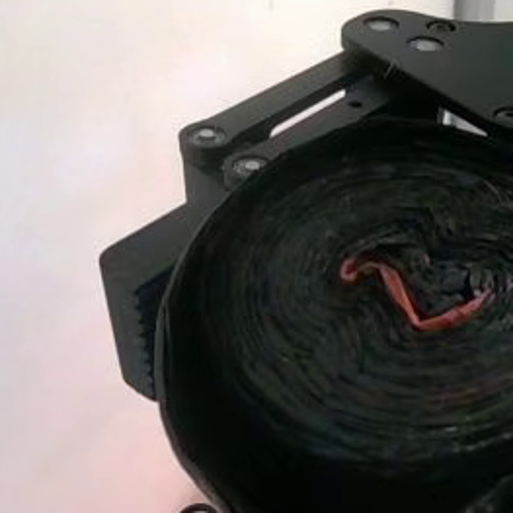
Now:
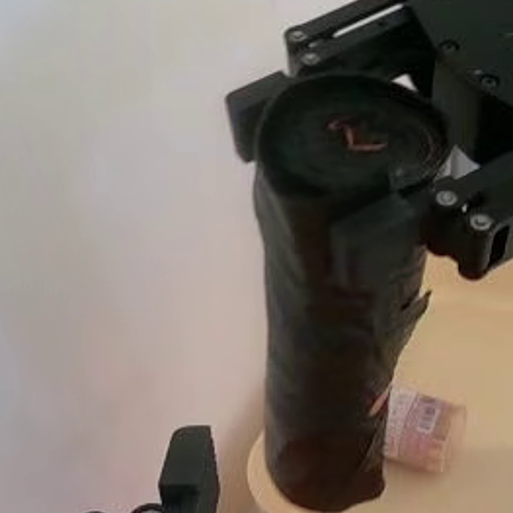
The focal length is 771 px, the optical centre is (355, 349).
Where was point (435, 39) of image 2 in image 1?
moved
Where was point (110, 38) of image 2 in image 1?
[105, 38]
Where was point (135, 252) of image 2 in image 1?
hidden
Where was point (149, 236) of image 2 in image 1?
hidden
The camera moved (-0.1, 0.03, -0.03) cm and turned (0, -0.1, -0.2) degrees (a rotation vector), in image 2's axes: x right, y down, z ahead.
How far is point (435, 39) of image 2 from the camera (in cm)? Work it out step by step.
Match in image 1: it moved, so can't triangulate
Estimated depth ≈ 18.7 cm
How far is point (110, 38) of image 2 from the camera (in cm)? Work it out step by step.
Match in image 1: (105, 38)
Lens distortion: small
With the camera's turn undone = (105, 38) rotated by (0, 0.1, 0.2) degrees = (108, 37)
Shift in x = 108 − 110 = -2 px, too small to triangulate
Estimated depth ≈ 31.1 cm
